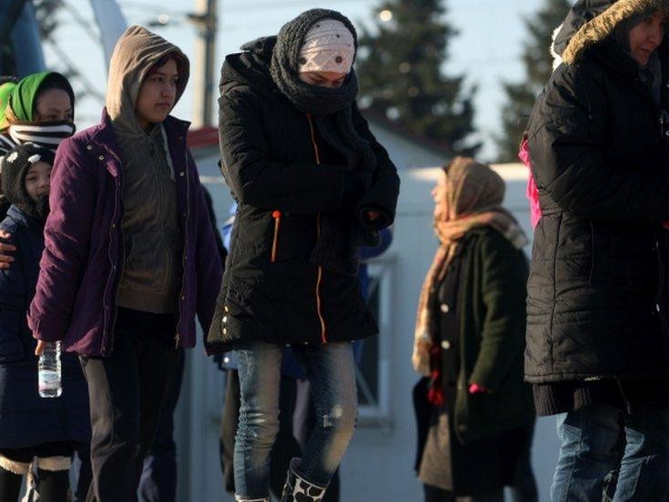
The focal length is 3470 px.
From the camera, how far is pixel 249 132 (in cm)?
1091

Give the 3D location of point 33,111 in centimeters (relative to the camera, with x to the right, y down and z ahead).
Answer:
(-110, -51, 1269)

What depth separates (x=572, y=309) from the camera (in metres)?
10.0

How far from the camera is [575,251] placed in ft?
33.0

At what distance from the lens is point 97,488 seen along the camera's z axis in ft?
36.4

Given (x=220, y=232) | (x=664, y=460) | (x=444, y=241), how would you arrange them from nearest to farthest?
1. (x=664, y=460)
2. (x=444, y=241)
3. (x=220, y=232)

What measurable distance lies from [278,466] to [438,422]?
0.89 meters

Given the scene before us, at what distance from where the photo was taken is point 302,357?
1115cm

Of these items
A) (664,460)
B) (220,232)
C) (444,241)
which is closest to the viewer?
(664,460)

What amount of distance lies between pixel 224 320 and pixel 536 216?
3.45 ft

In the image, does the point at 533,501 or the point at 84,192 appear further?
the point at 533,501

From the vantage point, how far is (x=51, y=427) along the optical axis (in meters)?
11.8

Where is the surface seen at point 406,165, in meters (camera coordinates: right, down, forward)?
(0.84, -0.99, 40.49)

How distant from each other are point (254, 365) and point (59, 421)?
1.12m

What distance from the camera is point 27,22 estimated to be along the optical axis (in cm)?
1836

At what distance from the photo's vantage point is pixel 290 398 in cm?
1474

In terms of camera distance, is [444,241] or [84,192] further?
[444,241]

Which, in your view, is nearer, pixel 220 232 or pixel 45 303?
pixel 45 303

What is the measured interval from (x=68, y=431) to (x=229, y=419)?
299cm

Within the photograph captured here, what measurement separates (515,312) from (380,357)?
5.23 metres

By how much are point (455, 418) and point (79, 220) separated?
399cm

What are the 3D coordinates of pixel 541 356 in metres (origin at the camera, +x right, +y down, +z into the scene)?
(0.61, 0.31, 10.15)

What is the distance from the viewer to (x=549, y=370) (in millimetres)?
10087
